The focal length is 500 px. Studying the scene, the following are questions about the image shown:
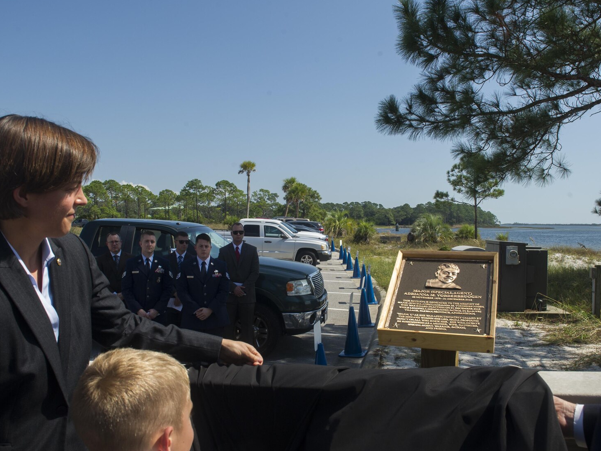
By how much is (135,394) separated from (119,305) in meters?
0.79

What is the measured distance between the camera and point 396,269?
374cm

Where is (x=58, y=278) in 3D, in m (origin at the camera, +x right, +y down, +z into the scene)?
(-0.84, 0.19, 1.78)

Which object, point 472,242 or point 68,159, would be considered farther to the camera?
point 472,242

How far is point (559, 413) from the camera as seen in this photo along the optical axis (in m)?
1.68

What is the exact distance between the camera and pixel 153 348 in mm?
2196

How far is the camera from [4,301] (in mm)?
1509

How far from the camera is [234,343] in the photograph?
2.31 m

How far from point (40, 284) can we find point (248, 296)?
16.2ft

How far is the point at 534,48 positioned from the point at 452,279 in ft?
15.4

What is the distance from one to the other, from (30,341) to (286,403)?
3.12 ft

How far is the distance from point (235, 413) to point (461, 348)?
167 centimetres

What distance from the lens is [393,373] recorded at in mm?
1969

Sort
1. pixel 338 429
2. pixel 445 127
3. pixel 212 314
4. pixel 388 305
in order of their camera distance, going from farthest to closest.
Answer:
pixel 445 127 → pixel 212 314 → pixel 388 305 → pixel 338 429

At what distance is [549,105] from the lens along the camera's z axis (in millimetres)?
7197

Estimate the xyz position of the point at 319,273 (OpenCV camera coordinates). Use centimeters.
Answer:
(31, 76, 795)

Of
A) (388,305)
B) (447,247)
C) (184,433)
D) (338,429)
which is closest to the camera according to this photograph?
(184,433)

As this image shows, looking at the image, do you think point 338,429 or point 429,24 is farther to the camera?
point 429,24

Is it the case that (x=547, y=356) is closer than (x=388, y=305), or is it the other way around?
(x=388, y=305)

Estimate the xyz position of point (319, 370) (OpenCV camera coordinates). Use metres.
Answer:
(0.08, 0.60, 2.07)

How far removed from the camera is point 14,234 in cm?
167

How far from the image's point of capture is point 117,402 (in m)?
1.42

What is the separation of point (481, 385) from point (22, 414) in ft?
5.01
